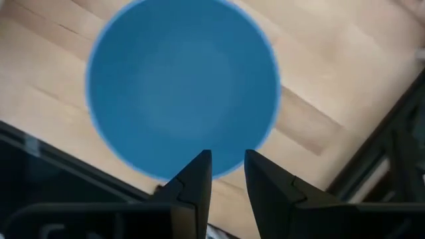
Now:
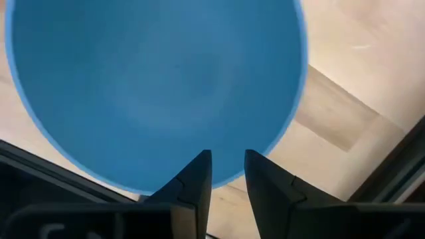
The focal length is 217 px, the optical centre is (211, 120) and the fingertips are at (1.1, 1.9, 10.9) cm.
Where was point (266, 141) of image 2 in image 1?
[254, 141]
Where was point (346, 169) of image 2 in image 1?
[319, 170]
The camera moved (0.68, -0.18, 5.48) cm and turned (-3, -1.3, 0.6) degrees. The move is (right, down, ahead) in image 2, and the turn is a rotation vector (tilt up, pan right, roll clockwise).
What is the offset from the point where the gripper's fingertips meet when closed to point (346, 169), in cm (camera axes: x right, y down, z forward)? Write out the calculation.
Same point in image 1: (319, 170)
Lens distortion: small
Without the rotation = (319, 170) rotated by (3, 1.3, -0.6) degrees = (324, 158)
Shift in x = 324 - 346 = -22 px
Pixels from centre = 324 - 211 = 113 px
Depth = (focal length · move right - pixels from centre · move ahead) / shift = (217 · 0.68 - 113 · 5.48) / (-22) = (147.56 - 619.24) / (-22) = -471.68 / (-22) = 21.4 cm
Right of the camera ≈ 13.6 cm
Down from the camera ≈ 4.9 cm
Offset = (right, down, depth) - fingertips = (13.6, 4.9, 21.4) - (1.1, 1.9, 10.9) = (12.5, 3.0, 10.5) cm
Between the fingers? no
